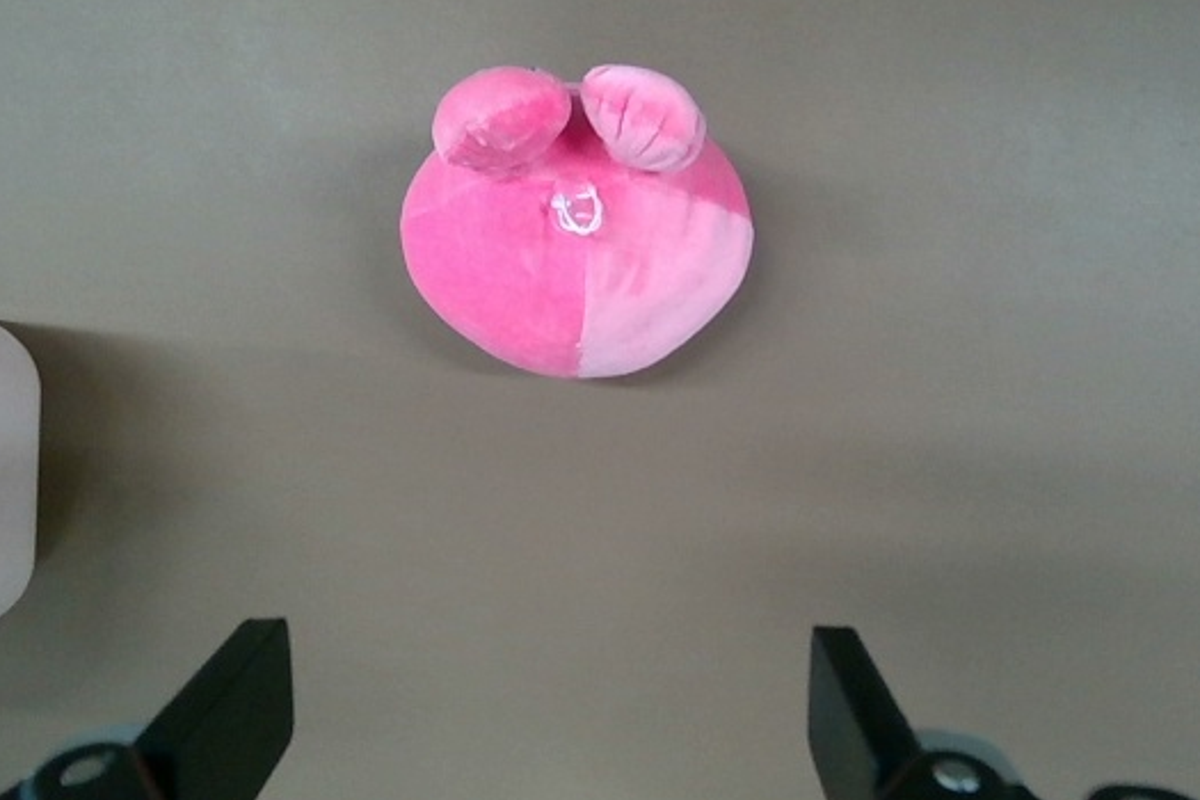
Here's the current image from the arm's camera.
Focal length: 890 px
<question>I need the width of the bright pink plush toy at pixel column 579, row 232. Give it in m. Roughly is fine. Answer in JSON.</question>
<answer>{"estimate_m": 0.18}</answer>
<question>Give me the depth of the bright pink plush toy at pixel column 579, row 232. Give it in m. Roughly is fine. Answer in JSON.</question>
<answer>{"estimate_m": 0.39}</answer>
